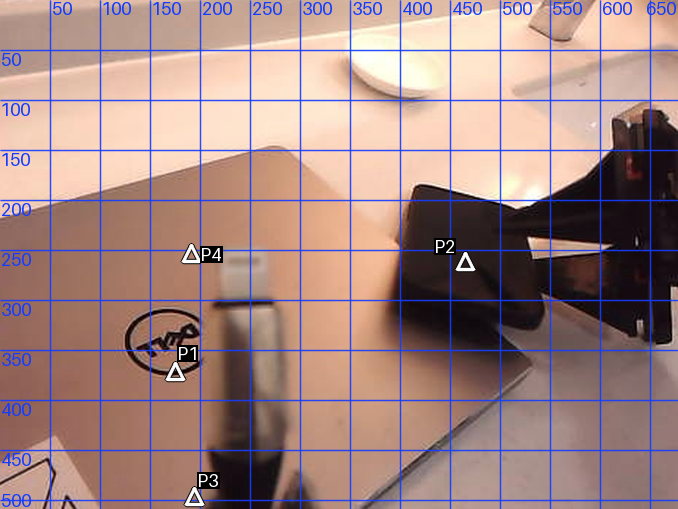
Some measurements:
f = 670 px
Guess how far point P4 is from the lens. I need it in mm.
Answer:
365 millimetres
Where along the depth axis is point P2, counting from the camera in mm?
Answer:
403 millimetres
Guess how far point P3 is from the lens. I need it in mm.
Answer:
267 millimetres
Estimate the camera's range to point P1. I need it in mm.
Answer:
306 millimetres
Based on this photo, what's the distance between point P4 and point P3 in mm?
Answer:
139 millimetres
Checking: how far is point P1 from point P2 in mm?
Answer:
186 millimetres
